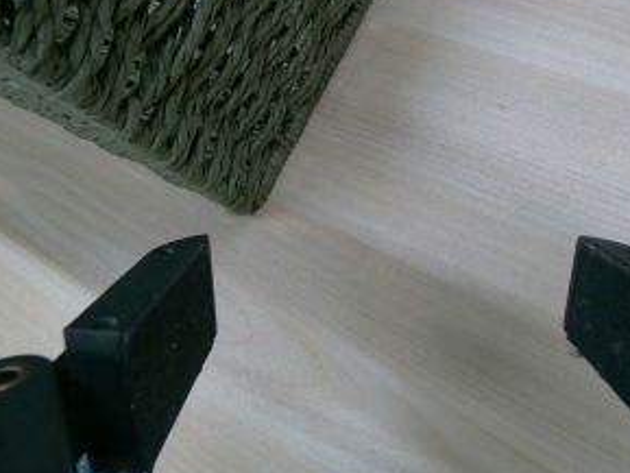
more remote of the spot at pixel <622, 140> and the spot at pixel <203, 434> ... the spot at pixel <203, 434>
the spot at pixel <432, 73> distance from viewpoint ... 16.7 cm
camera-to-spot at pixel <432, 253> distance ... 15.5 cm
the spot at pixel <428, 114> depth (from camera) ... 16.5 cm
